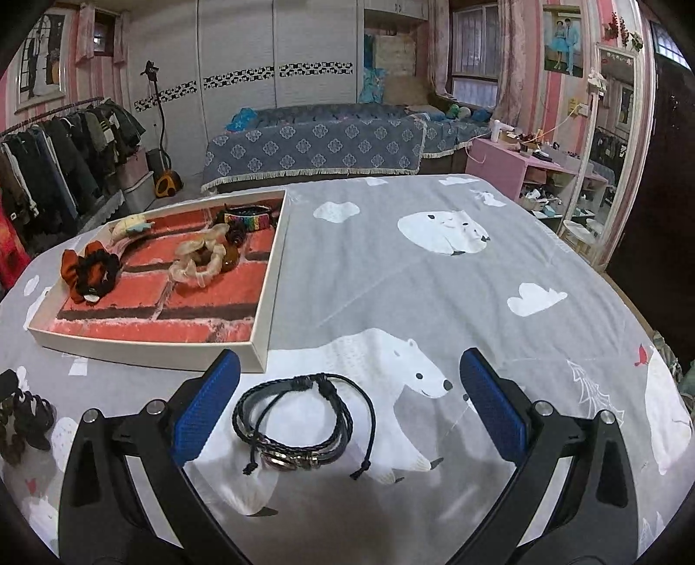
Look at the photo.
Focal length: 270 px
Prompt: From the camera, how far is the surface at (x=472, y=490) in meters? Leave out the unit.
Response: 0.100

Prompt: Tell me whether the surface at (x=161, y=144) is closer to the camera than the surface at (x=402, y=502). Return a boolean.
Response: False

Prompt: Which is nearer to the camera, would you say: the surface at (x=278, y=107) or the surface at (x=293, y=288)?
Response: surface at (x=293, y=288)

Prompt: Tell me the distance between the camera and the surface at (x=298, y=307). (Unit: meters) Leave out the unit.
Response: 0.214

Prompt: What depth would a depth sensor at the camera report for the surface at (x=564, y=265) in meters? Leave out the unit.
Response: 0.239

